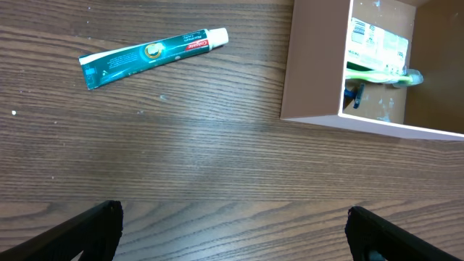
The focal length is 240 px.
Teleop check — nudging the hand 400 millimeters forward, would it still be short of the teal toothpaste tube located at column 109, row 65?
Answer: No.
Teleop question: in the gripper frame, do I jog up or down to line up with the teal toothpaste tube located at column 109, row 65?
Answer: Up.
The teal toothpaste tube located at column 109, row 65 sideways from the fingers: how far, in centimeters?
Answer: Left: 12 centimeters.
